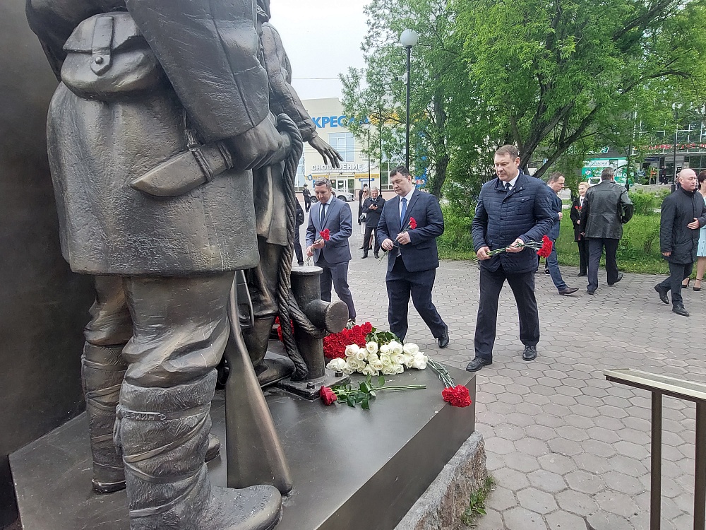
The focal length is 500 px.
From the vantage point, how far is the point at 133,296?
4.66ft

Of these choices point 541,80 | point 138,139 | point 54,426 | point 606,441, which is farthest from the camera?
point 541,80

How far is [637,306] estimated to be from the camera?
22.9 feet

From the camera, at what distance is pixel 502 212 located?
14.4ft

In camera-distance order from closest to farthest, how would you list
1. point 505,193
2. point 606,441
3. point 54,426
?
point 54,426, point 606,441, point 505,193

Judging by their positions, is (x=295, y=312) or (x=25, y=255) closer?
(x=25, y=255)

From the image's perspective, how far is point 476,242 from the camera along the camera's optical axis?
4.53 metres

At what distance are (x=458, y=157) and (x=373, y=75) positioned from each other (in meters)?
4.18

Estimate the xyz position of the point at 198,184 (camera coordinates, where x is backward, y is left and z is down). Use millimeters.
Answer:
(-1382, 425, -221)

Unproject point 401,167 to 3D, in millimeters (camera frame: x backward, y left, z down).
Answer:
(-5172, -499, -1009)

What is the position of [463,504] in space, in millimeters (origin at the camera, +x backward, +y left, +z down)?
(-2549, -562, 1219)

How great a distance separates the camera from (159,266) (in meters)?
1.36

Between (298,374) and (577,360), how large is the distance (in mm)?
3294

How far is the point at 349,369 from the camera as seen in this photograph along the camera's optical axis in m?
2.85

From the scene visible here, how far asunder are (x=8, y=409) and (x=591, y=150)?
1324 centimetres

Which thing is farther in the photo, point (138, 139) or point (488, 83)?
point (488, 83)

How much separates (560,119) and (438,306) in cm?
603

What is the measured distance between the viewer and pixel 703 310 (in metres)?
6.59

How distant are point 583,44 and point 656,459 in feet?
32.4

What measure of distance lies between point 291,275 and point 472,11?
1015 centimetres

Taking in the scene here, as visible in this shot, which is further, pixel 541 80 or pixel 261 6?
pixel 541 80

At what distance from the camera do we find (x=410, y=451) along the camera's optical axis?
215 centimetres

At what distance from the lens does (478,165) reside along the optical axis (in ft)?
42.8
